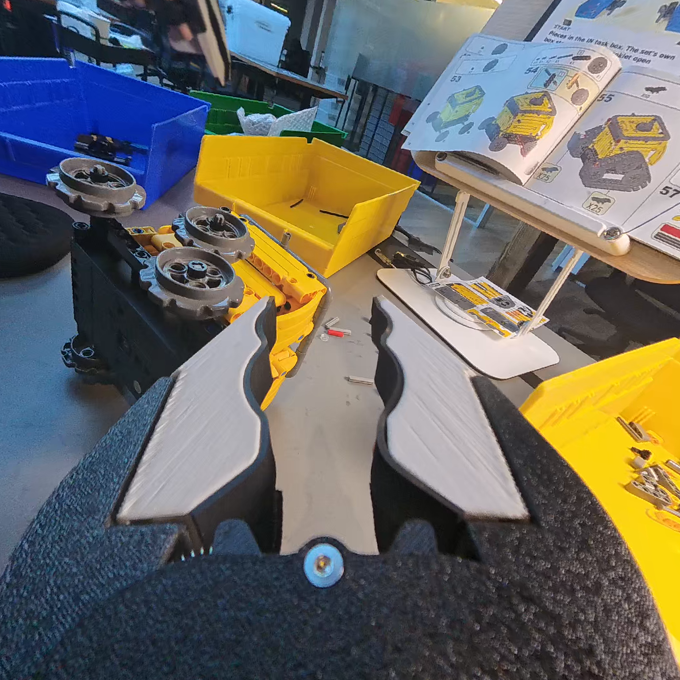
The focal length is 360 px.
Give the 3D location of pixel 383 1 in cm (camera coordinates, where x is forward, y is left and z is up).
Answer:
(457.0, -55.0, 440.0)

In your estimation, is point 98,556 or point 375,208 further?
point 375,208

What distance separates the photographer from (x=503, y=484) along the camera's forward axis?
0.07m

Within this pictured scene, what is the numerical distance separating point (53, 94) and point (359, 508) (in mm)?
694

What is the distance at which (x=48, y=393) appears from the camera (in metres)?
0.21

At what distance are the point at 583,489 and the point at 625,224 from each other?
33.6cm

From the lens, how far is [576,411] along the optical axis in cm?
27.2

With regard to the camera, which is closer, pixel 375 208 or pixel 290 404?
pixel 290 404

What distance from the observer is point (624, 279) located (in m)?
1.85

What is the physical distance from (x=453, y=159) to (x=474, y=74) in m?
0.12

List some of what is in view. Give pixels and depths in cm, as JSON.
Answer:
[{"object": "black-and-yellow model", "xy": [188, 282], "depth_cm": 13.9}]

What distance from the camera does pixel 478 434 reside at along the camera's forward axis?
0.08 metres

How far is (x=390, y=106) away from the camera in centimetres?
490.8

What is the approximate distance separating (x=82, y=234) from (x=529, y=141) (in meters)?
0.38

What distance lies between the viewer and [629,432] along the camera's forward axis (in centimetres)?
37.4

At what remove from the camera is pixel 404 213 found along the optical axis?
3.49 m

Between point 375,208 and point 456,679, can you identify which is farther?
point 375,208

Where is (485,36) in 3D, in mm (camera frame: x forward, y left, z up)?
(420, -170, 359)
